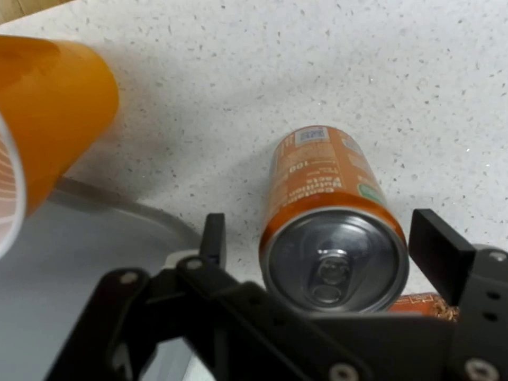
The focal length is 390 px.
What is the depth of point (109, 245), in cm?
27.4
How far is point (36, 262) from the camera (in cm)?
28.7
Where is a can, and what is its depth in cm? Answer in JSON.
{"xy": [334, 253], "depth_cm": 14.1}
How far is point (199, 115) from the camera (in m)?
0.231
